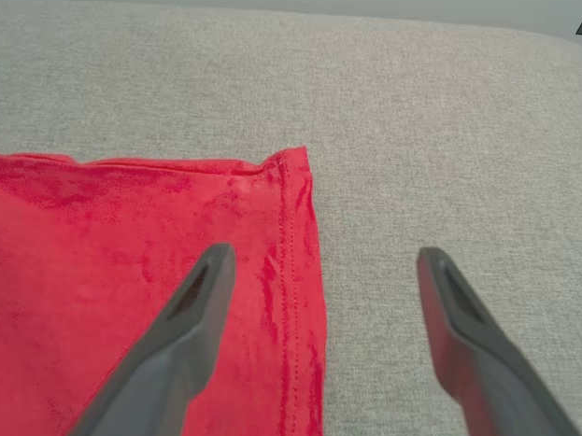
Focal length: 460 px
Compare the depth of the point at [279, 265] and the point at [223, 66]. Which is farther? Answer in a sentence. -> That's the point at [223, 66].
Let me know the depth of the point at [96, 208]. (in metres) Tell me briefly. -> Close to 0.209 m.
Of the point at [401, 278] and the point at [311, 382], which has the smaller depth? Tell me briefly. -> The point at [311, 382], I think.
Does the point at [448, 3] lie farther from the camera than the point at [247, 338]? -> Yes.
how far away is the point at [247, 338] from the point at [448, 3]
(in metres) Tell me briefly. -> 0.457 m
